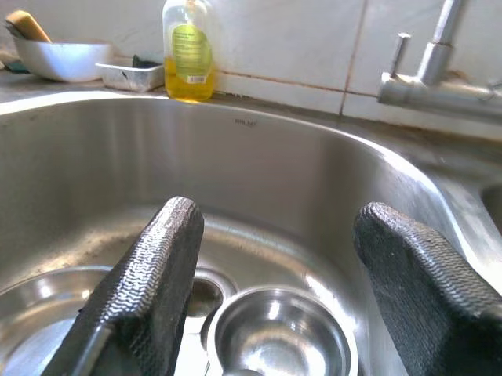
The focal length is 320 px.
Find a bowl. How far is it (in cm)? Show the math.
Position in the image: (271, 330)
Edge pixels: (209, 331), (347, 331)
Size in the image = 347 - 209 = 138 px
Real size ≈ 13.9 cm
Depth = focal length × real size / size in the image = 320 × 13.9 / 138 = 32.2 cm
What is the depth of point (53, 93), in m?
0.412
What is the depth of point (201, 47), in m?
0.411
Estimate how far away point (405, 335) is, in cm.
7.2
